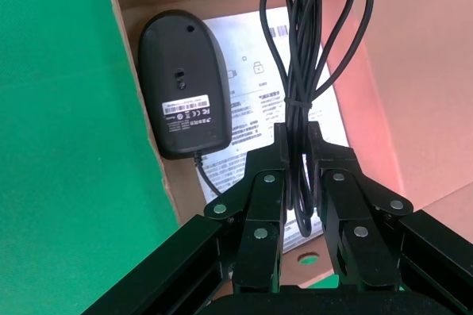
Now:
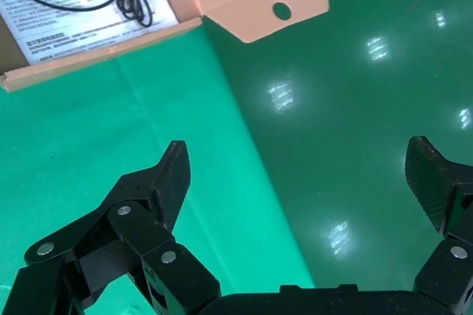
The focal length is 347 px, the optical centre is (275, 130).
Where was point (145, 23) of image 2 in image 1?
hidden
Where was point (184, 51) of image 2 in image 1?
hidden
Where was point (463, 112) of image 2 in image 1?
out of view
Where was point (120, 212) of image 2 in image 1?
on the gripper
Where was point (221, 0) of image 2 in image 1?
[429, 199]
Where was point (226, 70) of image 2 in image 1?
hidden
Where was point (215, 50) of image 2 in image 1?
hidden
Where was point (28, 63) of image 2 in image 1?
hidden
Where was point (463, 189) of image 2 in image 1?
on the gripper
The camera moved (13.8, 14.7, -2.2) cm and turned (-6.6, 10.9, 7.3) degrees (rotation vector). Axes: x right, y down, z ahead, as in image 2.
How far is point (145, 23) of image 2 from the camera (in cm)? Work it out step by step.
In image 1: hidden, so can't triangulate
Depth by eye ≈ 36.4 cm
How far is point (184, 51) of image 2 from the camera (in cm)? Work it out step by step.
In image 1: hidden, so can't triangulate
Depth by eye ≈ 39.5 cm
